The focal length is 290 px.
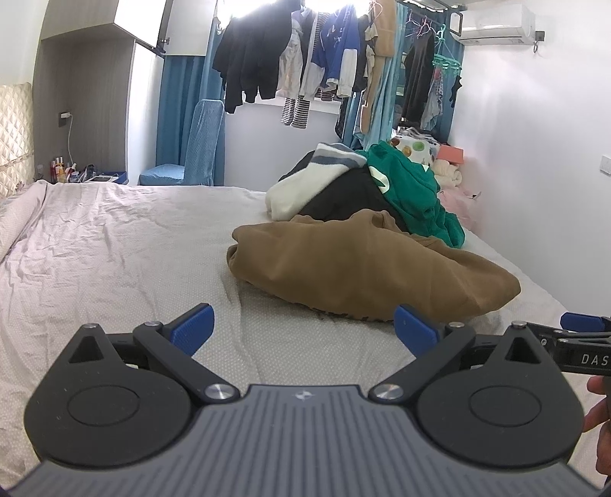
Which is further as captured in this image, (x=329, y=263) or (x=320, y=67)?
(x=320, y=67)

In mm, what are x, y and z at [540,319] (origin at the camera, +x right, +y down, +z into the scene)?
(597, 193, 528)

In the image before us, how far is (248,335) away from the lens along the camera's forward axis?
1.531ft

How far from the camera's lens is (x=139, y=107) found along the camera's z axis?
156.2 centimetres

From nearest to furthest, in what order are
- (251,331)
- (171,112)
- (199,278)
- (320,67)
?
(251,331), (199,278), (320,67), (171,112)

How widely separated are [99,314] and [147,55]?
186.8 cm

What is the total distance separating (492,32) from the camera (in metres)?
1.476

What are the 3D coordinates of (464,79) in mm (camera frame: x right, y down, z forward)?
(1493, -1538, 2078)

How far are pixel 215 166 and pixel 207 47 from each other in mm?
1099

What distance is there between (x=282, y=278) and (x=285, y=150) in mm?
2310

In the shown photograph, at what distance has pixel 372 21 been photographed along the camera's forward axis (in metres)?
1.426

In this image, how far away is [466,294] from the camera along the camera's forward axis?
47.7cm

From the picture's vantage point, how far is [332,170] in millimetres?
805

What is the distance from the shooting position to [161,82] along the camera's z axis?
195.6cm

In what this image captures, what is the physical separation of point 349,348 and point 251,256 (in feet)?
0.786

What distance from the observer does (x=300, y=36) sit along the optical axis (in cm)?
166.5

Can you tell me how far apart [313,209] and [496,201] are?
5.944ft

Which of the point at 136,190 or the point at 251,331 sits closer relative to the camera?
the point at 251,331

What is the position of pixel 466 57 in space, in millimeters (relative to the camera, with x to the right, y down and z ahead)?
(1532, -1771, 1994)

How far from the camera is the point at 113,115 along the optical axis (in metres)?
1.328

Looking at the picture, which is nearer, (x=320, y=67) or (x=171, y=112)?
(x=320, y=67)

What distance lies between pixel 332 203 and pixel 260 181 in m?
2.030

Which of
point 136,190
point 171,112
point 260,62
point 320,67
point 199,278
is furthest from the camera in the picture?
point 171,112
